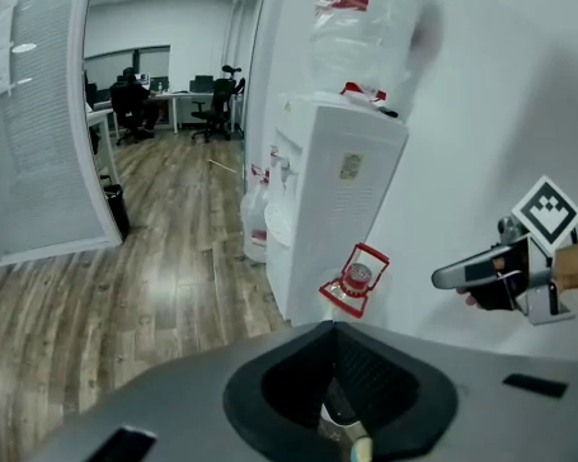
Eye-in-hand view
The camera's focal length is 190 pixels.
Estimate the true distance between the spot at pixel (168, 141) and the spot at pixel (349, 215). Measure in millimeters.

3784 mm

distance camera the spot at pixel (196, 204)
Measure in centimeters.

156.2 cm

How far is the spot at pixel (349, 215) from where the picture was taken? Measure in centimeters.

53.9 cm

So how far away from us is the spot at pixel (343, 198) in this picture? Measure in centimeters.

49.0 cm

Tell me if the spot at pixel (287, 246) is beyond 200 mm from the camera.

yes

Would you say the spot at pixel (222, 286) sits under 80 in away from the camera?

yes

